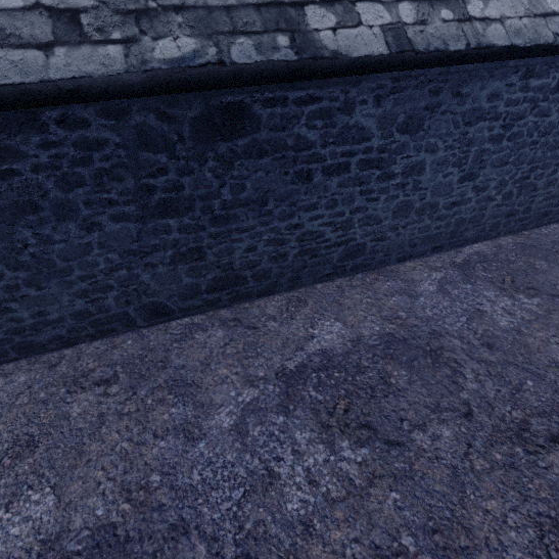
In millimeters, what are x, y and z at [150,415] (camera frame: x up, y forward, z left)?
(-1411, 3497, 1333)

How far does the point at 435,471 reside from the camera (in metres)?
2.84

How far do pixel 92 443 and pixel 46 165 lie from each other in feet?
8.81

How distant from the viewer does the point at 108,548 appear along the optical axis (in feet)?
8.69

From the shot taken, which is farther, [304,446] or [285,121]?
[285,121]

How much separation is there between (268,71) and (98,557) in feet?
13.9

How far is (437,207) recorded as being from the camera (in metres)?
4.78

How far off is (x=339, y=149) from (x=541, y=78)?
2859 millimetres

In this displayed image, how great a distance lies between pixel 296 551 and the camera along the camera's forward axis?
2.52m

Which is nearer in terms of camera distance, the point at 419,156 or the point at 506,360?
the point at 506,360

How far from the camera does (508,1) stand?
358 cm

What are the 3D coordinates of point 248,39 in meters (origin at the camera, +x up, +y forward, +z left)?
(2.20, 2.96, 0.28)

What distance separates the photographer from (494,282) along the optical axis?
4695mm

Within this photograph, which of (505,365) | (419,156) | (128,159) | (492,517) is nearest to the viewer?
(492,517)

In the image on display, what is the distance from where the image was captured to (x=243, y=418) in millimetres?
3382

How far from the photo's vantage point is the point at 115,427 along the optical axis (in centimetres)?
342

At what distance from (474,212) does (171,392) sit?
5.08 metres

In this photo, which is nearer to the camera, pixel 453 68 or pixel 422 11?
pixel 422 11

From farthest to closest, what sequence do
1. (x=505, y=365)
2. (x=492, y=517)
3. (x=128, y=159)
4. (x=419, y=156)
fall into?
(x=419, y=156) → (x=505, y=365) → (x=128, y=159) → (x=492, y=517)

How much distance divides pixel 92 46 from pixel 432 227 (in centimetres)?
467

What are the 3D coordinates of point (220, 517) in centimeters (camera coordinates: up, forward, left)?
(-194, 273, 48)

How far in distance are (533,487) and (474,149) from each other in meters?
3.95

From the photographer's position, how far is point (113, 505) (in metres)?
2.88
